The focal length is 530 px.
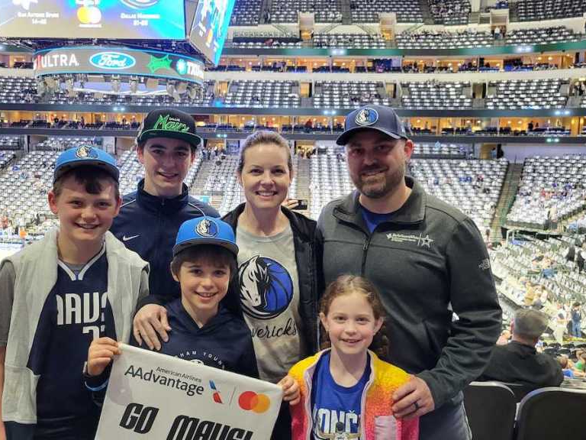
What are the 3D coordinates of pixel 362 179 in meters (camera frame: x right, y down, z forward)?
(0.37, -0.22, 2.88)

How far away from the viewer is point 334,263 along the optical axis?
2.94m

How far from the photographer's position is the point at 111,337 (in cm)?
267

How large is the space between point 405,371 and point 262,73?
153 ft

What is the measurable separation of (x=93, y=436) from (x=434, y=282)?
6.35ft

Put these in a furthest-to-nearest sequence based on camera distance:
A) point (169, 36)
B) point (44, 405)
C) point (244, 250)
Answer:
point (169, 36) > point (244, 250) > point (44, 405)

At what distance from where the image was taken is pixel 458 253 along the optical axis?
9.31 ft

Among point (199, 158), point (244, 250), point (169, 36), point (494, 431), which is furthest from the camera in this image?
point (199, 158)

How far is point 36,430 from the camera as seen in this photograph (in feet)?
8.45

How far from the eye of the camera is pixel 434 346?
2937 mm

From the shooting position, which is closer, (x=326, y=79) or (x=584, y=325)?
(x=584, y=325)

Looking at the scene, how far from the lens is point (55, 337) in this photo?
101 inches

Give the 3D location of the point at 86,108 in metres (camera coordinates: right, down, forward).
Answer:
(-16.53, -8.95, 41.78)

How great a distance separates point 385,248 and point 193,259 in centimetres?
103

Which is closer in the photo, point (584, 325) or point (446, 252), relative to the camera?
point (446, 252)

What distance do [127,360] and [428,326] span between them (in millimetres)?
1572

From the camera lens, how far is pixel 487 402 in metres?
3.85

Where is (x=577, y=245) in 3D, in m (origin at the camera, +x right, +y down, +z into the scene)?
(10.87, 0.98, 20.99)

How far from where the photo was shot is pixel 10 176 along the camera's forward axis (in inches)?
1339

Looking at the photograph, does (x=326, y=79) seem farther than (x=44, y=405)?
Yes

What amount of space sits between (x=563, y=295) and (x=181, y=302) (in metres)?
14.8

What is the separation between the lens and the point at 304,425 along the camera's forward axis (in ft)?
8.78

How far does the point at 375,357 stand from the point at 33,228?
89.3 ft
